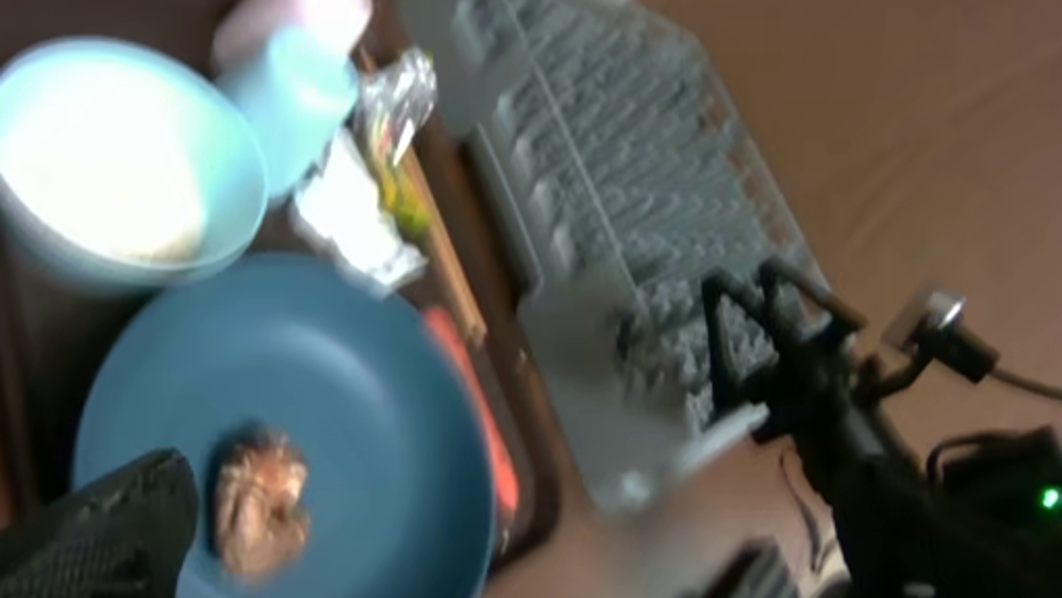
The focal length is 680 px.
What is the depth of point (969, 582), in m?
0.070
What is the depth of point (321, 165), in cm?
41.7
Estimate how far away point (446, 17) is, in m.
0.573
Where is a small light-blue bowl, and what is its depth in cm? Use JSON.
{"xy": [96, 94], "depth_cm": 33.3}
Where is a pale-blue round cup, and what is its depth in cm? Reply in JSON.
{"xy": [292, 88], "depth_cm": 34.3}
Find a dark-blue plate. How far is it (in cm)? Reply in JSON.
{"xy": [269, 349], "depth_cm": 35.1}
